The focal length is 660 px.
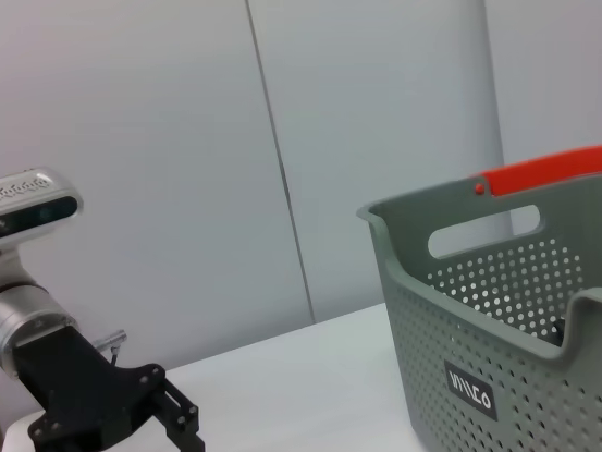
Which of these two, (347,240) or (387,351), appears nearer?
(387,351)

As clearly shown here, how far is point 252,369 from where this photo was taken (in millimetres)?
757

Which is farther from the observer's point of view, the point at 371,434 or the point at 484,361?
the point at 371,434

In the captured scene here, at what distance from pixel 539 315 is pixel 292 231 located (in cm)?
36.1

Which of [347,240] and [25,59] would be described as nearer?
[25,59]

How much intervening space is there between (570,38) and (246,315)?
1.676 ft

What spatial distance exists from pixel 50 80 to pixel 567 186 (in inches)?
22.01

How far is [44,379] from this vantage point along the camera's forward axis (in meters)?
0.46

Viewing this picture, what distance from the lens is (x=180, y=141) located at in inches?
31.83

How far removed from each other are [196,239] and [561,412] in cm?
59.2

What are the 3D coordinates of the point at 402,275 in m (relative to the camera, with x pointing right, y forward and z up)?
(0.070, 0.451, -0.034)

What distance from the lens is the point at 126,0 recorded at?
763 mm

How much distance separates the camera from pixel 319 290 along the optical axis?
2.944ft

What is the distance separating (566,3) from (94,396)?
1.981ft

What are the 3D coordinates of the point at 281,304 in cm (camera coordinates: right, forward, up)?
(-2.6, 88.6, -10.6)

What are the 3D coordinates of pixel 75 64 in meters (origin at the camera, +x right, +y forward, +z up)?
(-0.252, 0.760, 0.181)

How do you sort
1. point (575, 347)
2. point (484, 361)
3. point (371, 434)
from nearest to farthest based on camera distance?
point (575, 347) → point (484, 361) → point (371, 434)

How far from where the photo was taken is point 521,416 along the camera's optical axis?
340 millimetres

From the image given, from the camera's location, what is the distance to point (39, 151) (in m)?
0.77

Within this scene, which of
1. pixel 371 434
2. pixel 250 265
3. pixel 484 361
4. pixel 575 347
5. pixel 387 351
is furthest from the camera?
pixel 250 265

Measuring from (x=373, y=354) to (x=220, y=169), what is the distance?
0.977ft

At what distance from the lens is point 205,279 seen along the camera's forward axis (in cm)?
84.8

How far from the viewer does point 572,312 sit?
26.8 cm
